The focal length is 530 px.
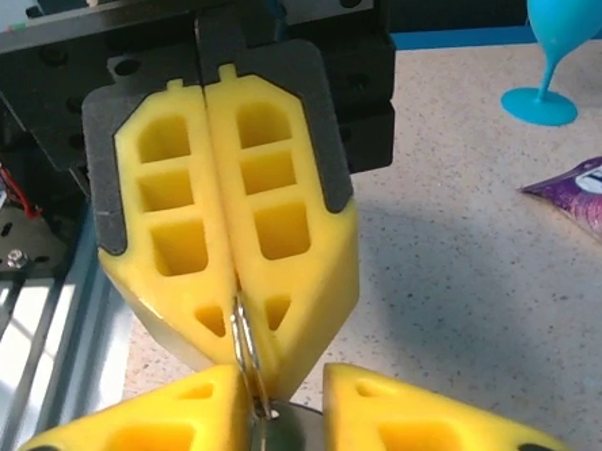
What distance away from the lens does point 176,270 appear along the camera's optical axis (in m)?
0.11

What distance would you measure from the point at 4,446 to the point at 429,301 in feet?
0.90

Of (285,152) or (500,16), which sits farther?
(500,16)

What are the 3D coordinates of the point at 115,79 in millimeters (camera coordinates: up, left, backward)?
(34, 43, -120)

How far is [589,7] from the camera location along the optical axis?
17.78 inches

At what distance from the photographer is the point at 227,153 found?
0.11m

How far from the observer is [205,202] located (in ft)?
0.34

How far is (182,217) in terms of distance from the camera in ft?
0.34

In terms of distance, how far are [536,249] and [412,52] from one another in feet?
1.12

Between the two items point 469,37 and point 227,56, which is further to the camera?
point 469,37

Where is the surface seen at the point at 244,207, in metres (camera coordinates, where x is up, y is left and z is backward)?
(0.004, 0.011, -0.104)

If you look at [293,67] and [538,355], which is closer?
[293,67]

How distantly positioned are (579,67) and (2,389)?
0.66 metres

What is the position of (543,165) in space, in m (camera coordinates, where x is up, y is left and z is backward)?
(0.054, -0.218, -0.484)

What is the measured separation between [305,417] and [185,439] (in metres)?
0.03

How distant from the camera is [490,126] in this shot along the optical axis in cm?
53.1

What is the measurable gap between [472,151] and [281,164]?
1.409ft

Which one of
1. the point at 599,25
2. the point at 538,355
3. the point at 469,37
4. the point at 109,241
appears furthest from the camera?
the point at 469,37

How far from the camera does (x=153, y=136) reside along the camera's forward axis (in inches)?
4.48

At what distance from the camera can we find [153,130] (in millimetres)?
113

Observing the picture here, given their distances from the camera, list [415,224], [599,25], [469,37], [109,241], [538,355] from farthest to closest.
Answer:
1. [469,37]
2. [599,25]
3. [415,224]
4. [538,355]
5. [109,241]

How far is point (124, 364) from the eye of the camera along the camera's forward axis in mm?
340

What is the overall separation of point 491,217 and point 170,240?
0.37 meters
